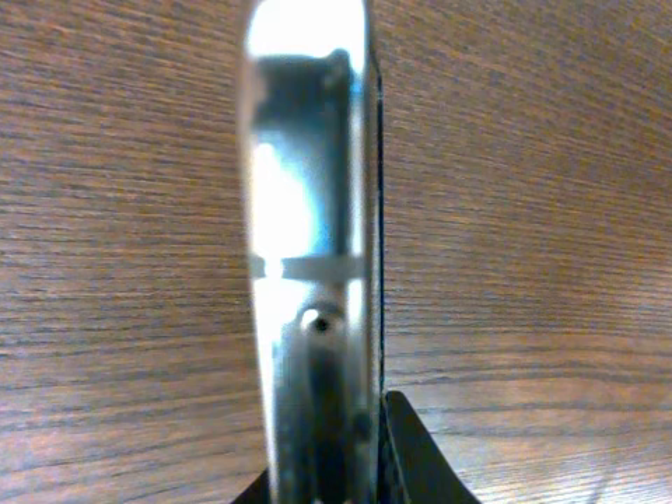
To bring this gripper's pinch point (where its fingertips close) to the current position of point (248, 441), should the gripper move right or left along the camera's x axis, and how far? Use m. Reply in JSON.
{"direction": "left", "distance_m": 0.026}

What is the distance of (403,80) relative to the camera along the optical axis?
95mm

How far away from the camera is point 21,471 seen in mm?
90

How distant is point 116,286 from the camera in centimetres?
8.7

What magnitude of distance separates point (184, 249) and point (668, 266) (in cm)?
15.1

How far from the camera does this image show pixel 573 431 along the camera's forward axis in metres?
0.147

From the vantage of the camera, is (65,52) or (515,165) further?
(515,165)

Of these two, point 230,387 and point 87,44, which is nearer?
point 87,44

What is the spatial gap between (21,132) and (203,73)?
3.0 cm

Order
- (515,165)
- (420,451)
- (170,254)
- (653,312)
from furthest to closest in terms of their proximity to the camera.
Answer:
1. (653,312)
2. (515,165)
3. (170,254)
4. (420,451)

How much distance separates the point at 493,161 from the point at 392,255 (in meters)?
0.034

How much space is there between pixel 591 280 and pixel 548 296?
0.058 ft

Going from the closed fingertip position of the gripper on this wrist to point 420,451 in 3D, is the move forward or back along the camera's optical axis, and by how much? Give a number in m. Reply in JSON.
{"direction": "back", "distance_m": 0.028}

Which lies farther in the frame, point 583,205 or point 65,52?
point 583,205

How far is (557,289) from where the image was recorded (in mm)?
127

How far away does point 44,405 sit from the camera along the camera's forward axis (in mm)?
88

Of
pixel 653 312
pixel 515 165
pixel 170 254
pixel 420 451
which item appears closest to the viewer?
pixel 420 451

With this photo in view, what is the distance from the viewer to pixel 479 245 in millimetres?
113

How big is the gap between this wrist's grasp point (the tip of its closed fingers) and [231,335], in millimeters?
32

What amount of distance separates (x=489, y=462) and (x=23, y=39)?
150 mm

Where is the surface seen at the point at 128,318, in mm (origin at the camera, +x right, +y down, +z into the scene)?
(-39, 13, 90)

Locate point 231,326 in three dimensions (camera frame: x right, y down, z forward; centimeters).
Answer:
(-2.1, 1.6, 9.7)

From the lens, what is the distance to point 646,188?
0.426 ft

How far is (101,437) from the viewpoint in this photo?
0.307 ft

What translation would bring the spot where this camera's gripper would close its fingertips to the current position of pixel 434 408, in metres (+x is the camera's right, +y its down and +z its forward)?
(0.021, 0.009, 0.027)

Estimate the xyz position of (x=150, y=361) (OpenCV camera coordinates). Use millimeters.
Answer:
(-37, 22, 93)

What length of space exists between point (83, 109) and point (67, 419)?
2.28 inches
